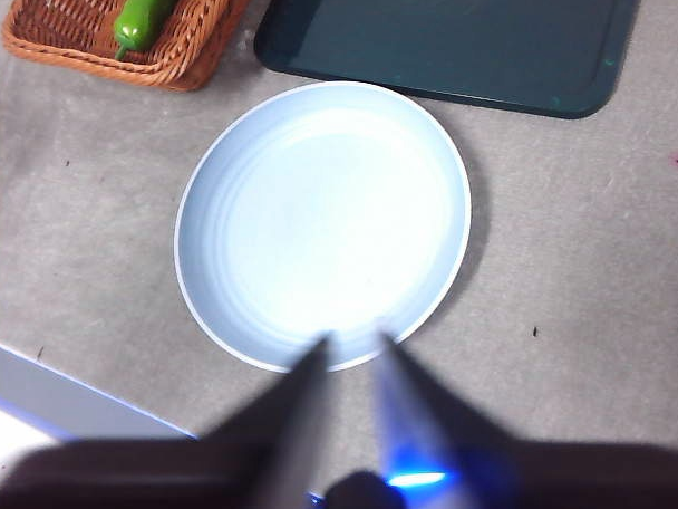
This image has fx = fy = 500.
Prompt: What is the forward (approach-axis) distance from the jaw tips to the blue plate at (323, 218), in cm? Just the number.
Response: 23.0

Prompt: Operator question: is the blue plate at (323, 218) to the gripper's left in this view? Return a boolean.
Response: True

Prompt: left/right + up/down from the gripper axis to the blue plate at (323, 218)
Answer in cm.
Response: 2.3 left, then 3.7 down

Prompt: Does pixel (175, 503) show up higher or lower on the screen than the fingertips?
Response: Lower

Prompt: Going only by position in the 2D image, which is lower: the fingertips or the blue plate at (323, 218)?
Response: The fingertips

